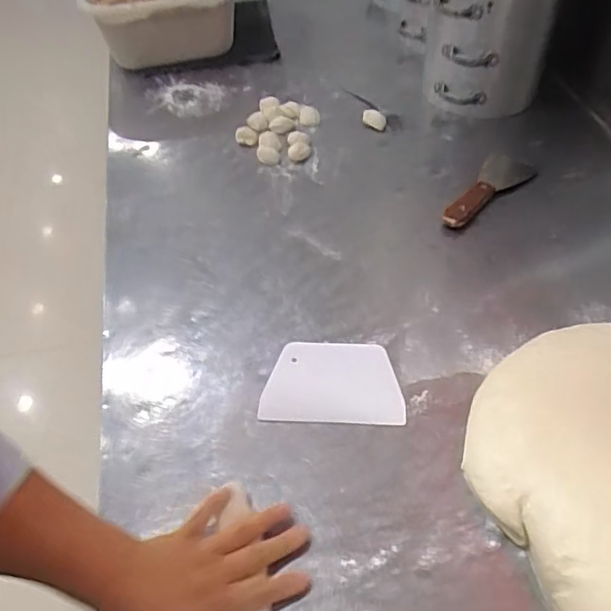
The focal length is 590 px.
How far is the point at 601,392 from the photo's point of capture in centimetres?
54.5

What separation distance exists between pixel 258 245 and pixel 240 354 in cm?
18.9

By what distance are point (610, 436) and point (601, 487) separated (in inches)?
1.98

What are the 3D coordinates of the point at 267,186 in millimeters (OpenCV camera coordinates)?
(-56, -176, 866)

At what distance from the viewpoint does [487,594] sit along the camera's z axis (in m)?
0.491

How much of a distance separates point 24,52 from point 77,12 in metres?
0.147

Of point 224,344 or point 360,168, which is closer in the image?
point 224,344

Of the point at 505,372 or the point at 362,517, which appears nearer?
the point at 362,517

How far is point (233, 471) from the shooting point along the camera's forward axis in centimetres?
57.1

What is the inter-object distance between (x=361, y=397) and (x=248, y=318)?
0.173 metres

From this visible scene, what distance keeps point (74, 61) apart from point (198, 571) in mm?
995

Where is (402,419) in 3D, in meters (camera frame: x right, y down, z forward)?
(0.098, 0.116, 0.597)

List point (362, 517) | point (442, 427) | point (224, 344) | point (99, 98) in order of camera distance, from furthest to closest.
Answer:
point (99, 98)
point (224, 344)
point (442, 427)
point (362, 517)

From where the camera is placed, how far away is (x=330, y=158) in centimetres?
91.8

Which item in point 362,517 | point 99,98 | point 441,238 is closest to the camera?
point 362,517

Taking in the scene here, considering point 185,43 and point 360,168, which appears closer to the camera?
point 360,168

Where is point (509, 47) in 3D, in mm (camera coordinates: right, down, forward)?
(335, -425, 965)

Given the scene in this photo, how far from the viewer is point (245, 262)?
0.778 metres

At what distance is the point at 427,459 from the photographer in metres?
0.571

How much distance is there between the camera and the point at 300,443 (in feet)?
1.934

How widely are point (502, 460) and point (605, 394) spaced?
116mm

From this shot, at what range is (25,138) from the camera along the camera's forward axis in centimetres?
108.8

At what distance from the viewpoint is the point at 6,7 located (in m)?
1.191
